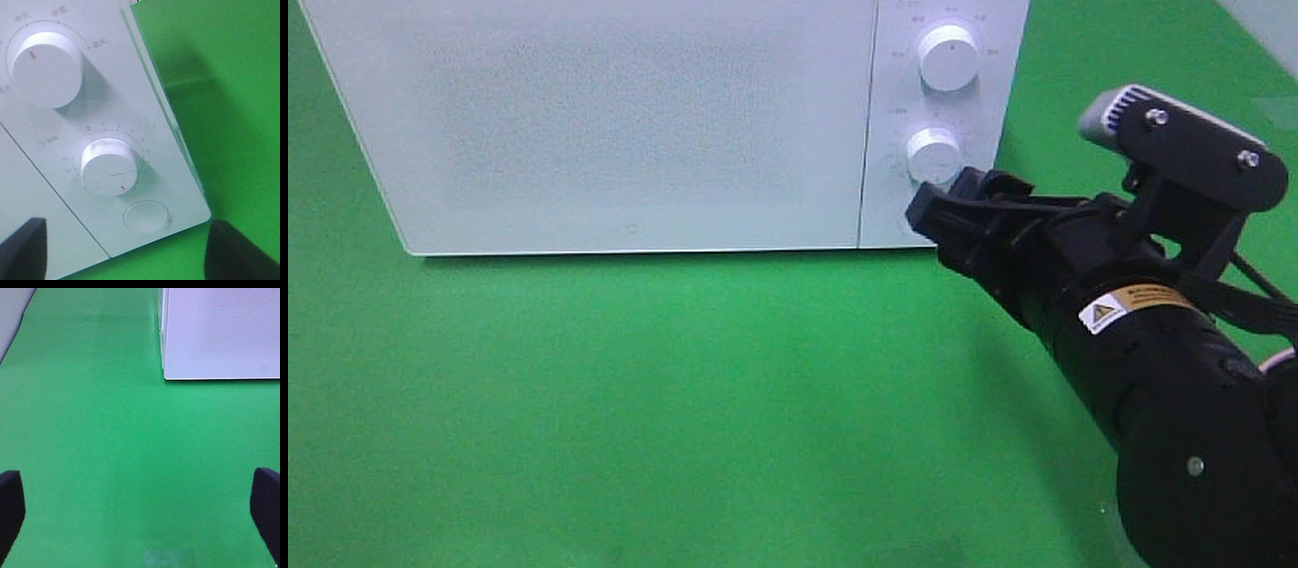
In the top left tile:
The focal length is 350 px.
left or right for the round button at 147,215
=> Right.
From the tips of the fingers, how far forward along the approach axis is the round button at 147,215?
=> About 126 millimetres.
